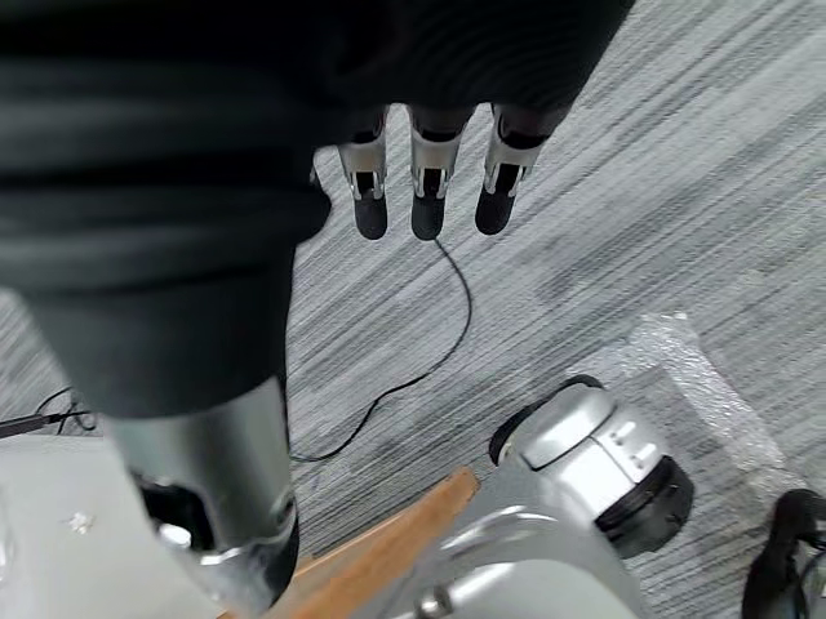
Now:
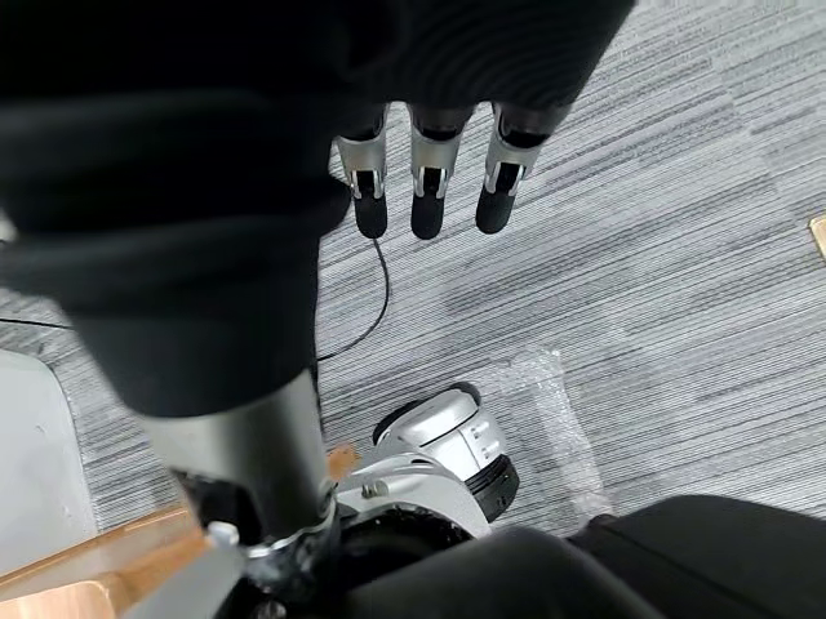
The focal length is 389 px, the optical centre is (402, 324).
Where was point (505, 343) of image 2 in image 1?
[615, 320]
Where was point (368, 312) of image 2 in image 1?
[453, 323]
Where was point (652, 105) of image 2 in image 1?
[713, 28]
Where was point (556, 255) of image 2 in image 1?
[650, 210]
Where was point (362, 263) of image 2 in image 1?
[435, 276]
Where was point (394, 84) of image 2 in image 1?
on the gripper
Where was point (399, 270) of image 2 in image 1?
[475, 272]
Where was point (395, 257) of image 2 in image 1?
[468, 260]
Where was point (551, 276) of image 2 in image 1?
[650, 234]
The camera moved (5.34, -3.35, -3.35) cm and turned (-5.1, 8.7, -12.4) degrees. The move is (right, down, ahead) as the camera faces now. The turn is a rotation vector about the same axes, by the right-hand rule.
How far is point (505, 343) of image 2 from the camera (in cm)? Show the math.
In image 1: (615, 320)
Lens distortion: small
With the camera's turn undone = (615, 320) rotated by (5.1, -8.7, 12.4) degrees = (544, 324)
Disparity in x = 544 − 505 = 39 px
Pixels from centre = 544 − 402 = 142 px
Depth = (focal length × move right − pixels from centre × move ahead) ÷ disparity = (389 × 5.34 − 142 × (-3.35)) ÷ 39 = (2077.26 − (-475.7)) ÷ 39 = 2552.96 ÷ 39 = 65.5 cm
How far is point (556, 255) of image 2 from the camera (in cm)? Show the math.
In image 1: (650, 210)
Lens distortion: small
With the camera's turn undone = (650, 210) rotated by (5.1, -8.7, 12.4) degrees = (599, 230)
Disparity in x = 599 − 556 = 43 px
Pixels from centre = 599 − 402 = 197 px
Depth = (focal length × move right − pixels from centre × move ahead) ÷ disparity = (389 × 5.34 − 197 × (-3.35)) ÷ 43 = (2077.26 − (-659.95)) ÷ 43 = 2737.21 ÷ 43 = 63.7 cm
